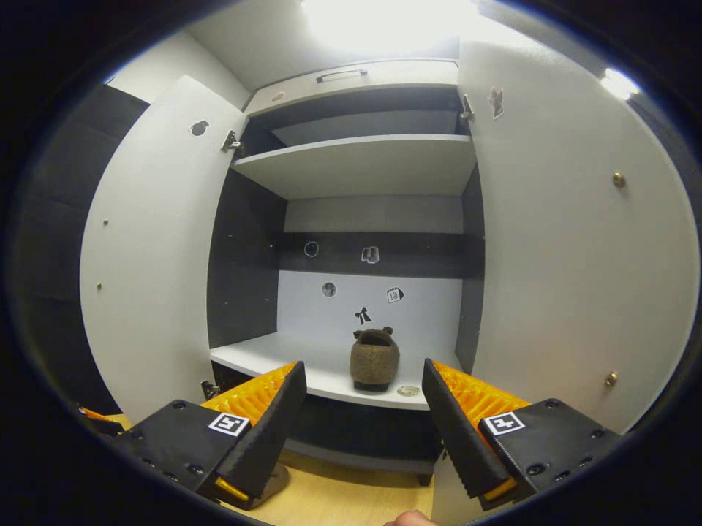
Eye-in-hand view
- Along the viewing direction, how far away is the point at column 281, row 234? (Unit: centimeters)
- about 64.4 cm
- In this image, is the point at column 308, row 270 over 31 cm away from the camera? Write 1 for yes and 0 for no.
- 1
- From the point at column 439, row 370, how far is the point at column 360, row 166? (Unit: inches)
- about 17.1 in
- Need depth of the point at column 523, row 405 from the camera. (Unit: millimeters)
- about 65 mm
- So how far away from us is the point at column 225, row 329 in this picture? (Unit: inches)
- about 17.3 in
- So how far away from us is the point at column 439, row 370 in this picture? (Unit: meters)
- about 0.121 m
